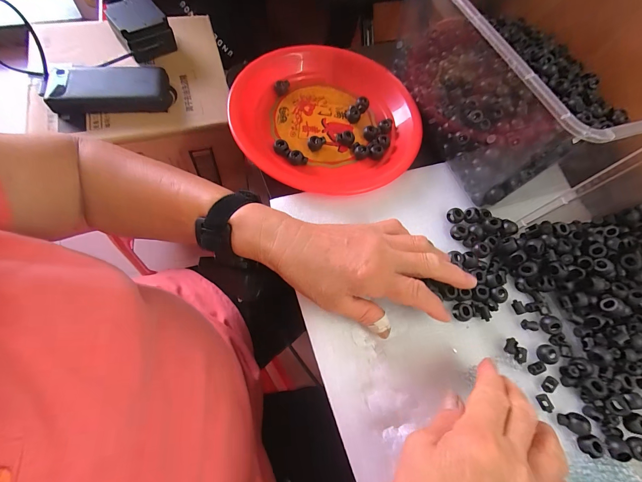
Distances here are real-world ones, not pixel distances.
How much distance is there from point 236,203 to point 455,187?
0.842 feet

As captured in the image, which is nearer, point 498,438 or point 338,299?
point 498,438

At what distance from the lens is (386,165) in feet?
1.197

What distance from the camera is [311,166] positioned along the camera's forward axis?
1.173ft

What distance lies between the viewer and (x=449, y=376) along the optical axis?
27.4 cm

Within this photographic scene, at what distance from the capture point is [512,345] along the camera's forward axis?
0.940 feet

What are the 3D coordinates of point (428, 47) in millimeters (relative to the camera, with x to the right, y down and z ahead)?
(147, -264, 412)

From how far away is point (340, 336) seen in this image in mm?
281

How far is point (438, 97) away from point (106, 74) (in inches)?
18.20

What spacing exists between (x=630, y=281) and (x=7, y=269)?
1.690 ft

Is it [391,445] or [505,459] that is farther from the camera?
[391,445]

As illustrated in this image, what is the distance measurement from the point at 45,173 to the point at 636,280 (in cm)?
55.8

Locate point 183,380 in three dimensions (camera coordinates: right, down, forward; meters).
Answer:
(-0.114, 0.116, 0.251)

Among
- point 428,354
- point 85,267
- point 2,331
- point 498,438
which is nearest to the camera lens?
point 2,331

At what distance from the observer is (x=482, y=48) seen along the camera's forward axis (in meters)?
0.403

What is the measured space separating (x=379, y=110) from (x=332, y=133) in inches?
3.11

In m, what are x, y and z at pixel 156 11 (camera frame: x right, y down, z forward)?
(-0.266, -0.371, 0.490)

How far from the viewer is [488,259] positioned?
1.060 feet

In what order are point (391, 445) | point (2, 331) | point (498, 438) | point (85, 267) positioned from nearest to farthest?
1. point (2, 331)
2. point (498, 438)
3. point (85, 267)
4. point (391, 445)

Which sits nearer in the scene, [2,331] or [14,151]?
[2,331]

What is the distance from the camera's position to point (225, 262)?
29.1cm

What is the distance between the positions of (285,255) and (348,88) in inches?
10.92

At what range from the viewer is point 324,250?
25.2 cm
